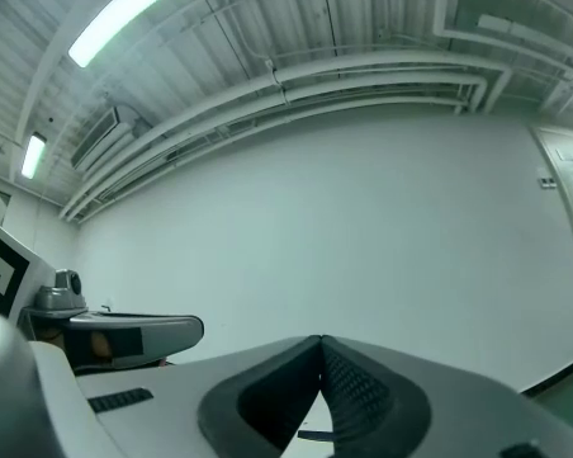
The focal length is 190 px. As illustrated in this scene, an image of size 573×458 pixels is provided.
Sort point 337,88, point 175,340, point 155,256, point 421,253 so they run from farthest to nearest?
1. point 155,256
2. point 337,88
3. point 421,253
4. point 175,340

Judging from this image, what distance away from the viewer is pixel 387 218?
3.414ft

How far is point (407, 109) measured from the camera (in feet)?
4.03

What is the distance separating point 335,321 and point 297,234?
1.922 feet

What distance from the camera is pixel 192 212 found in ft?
5.40

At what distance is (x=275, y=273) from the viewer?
119.2cm

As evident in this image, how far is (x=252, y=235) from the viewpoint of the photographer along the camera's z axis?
134.1 centimetres

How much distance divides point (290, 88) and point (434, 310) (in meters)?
1.72

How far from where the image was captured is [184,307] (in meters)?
1.38

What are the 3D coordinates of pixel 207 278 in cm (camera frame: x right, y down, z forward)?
(-59.8, 35.8, 137.4)

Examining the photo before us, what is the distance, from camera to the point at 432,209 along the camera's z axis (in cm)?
94.8

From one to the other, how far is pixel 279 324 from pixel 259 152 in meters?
1.33

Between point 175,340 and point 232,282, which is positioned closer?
point 175,340

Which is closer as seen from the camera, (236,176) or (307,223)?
(307,223)

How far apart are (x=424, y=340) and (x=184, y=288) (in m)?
1.70

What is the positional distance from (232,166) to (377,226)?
1281 mm

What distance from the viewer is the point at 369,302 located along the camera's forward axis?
3.069 ft

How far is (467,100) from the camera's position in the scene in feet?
3.09

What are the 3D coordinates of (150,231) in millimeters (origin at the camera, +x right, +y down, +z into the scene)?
(-1421, 6, 1829)

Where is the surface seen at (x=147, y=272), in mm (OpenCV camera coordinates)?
(-1361, 388, 1669)

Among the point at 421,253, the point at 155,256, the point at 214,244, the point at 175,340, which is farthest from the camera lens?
the point at 155,256

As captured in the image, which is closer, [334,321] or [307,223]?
[334,321]

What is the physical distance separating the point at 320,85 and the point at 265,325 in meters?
1.63
